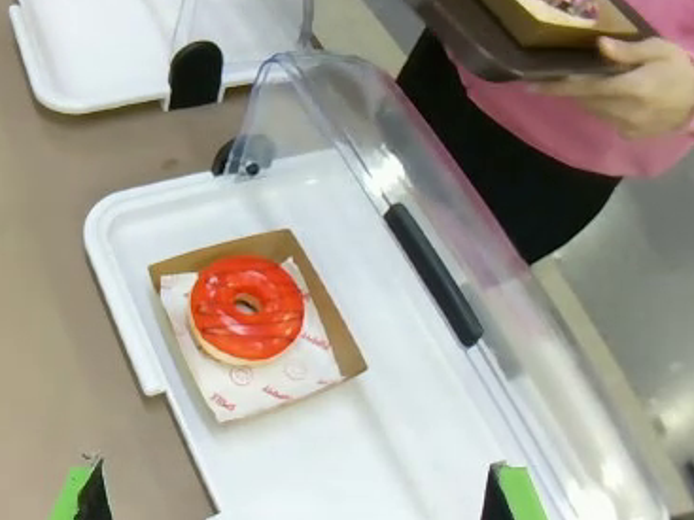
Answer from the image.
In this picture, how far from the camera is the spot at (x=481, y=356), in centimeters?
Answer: 38.0 cm
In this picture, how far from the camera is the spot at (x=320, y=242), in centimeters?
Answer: 61.0 cm
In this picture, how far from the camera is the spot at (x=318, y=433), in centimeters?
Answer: 51.1 cm
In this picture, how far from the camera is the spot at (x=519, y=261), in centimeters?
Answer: 44.5 cm
